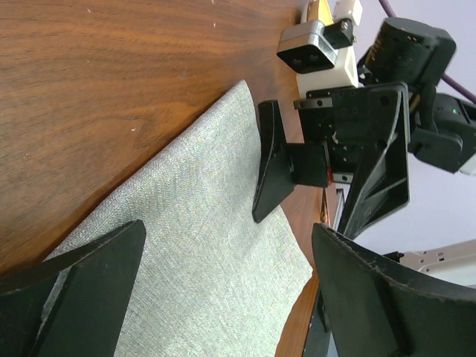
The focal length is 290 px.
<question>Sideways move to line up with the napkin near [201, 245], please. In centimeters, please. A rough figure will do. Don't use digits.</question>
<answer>Left two centimetres.</answer>
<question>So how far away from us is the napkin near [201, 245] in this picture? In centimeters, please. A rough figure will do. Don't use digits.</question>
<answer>Twenty centimetres.</answer>
